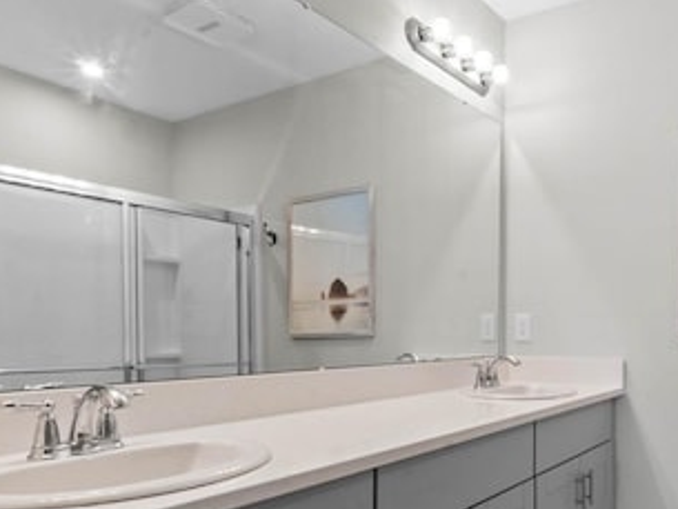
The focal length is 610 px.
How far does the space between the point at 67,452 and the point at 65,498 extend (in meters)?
0.38

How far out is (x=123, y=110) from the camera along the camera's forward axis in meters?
1.51

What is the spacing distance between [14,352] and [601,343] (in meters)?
1.88

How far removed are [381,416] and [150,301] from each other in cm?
63

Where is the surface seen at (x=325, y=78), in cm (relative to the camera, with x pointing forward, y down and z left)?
(197, -51, 2)

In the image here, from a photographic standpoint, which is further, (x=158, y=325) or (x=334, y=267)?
(x=334, y=267)

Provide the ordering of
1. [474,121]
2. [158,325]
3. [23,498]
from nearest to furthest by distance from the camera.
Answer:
[23,498] → [158,325] → [474,121]

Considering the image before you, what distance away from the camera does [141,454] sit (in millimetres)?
1212

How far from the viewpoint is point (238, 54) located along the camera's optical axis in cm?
175

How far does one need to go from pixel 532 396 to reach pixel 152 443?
4.05 ft

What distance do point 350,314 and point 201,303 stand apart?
1.72 feet

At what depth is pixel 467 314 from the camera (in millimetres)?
2411

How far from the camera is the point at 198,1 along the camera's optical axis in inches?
65.9

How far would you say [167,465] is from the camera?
48.7 inches

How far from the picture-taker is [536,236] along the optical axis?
2.48 meters

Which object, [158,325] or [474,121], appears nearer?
[158,325]

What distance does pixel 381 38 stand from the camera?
218 cm

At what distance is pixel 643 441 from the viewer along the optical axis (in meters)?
2.09

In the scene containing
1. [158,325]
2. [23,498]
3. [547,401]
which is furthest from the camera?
[547,401]

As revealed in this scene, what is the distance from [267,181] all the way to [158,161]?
295 millimetres

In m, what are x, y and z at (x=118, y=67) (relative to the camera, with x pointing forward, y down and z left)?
(1.51, -0.39, 0.44)

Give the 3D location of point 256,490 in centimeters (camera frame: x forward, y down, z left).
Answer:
(92, 35, 12)
